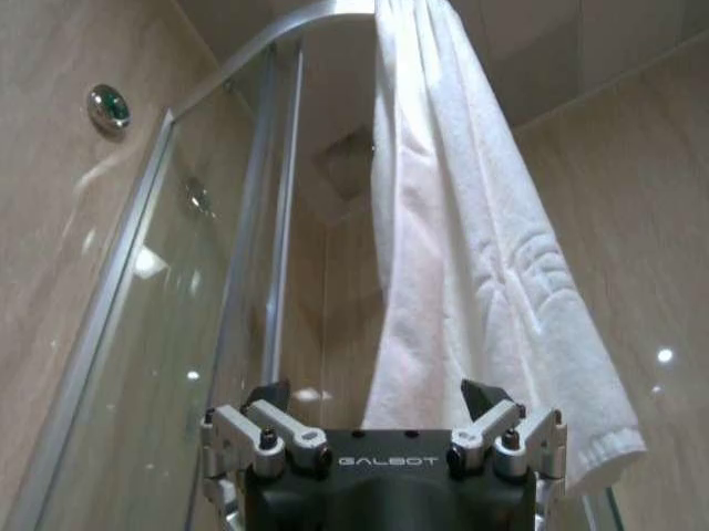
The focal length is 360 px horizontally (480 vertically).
viewer distance to the white towel @ 476,245	431 mm
viewer distance to pixel 559,227	1213 mm
pixel 206,211 distance from viewpoint	960 mm
farthest of pixel 670,41 and pixel 524,179	pixel 670,41
camera range to pixel 627,202	1133 mm
spatial distance pixel 627,202 to the white towel @ 476,245	1007 mm
